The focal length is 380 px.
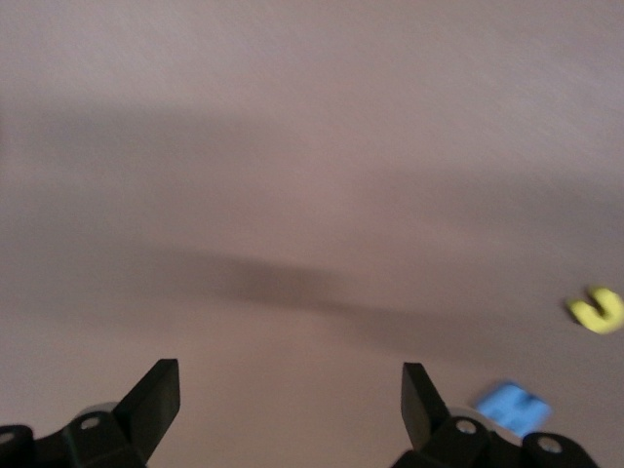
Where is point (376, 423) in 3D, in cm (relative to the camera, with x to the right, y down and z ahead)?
(4.5, 13.4, 27.1)

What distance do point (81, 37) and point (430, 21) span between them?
18.8 centimetres

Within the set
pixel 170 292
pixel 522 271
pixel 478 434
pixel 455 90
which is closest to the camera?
pixel 478 434

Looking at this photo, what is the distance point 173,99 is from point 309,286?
13.6cm

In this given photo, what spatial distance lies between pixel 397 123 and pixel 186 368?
0.708 ft

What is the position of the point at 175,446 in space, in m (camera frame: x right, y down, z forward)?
(-0.108, 0.162, 0.291)

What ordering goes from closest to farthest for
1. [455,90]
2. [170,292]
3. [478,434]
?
1. [478,434]
2. [455,90]
3. [170,292]

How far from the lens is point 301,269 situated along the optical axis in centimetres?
23.8

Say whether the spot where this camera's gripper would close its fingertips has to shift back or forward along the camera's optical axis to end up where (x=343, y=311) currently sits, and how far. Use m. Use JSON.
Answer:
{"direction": "forward", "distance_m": 0.081}

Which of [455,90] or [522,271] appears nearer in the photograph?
[455,90]

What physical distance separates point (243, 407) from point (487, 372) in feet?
0.568

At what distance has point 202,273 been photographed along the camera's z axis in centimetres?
24.4

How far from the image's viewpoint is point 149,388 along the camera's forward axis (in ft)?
0.410

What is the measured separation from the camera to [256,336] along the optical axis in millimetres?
256

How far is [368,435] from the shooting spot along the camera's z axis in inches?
10.82

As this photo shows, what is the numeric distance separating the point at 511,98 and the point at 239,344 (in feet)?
0.730

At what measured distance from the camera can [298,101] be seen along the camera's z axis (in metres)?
0.207

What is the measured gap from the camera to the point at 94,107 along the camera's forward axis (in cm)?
21.7

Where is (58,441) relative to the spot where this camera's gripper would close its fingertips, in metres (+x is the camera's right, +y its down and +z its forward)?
(-0.060, -0.007, -0.062)

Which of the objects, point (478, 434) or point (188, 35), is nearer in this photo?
point (478, 434)

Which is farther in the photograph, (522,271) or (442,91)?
(522,271)

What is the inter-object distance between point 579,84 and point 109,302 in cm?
31.0

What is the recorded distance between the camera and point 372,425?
27.2 centimetres

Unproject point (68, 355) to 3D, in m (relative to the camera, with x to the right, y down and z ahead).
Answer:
(-0.179, 0.085, 0.273)

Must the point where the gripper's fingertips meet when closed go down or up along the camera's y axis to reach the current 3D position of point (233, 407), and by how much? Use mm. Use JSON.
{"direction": "down", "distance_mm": 62}

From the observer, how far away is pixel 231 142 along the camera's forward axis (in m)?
0.217

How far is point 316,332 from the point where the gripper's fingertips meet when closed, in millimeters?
88
